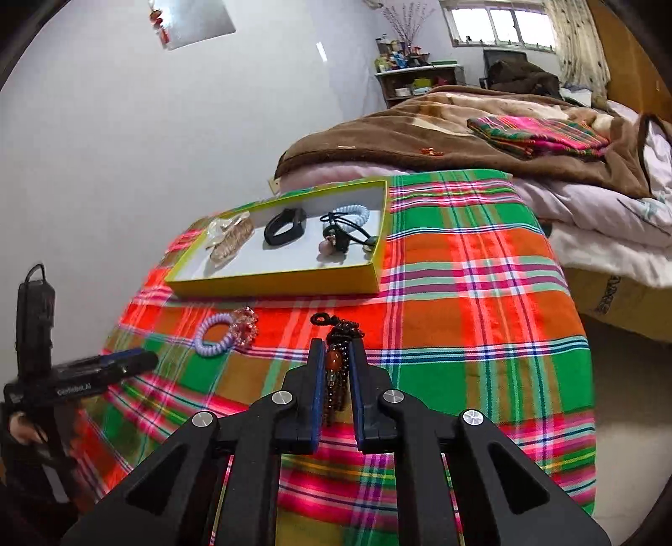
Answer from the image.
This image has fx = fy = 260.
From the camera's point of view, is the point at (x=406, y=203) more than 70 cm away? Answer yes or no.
no
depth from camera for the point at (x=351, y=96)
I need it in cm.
155.0 cm
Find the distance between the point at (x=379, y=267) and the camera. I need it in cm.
21.3 cm
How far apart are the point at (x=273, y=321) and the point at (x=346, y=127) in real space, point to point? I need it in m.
0.569 m
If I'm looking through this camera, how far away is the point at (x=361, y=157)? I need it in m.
0.478 m
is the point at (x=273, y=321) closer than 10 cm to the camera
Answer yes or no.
no
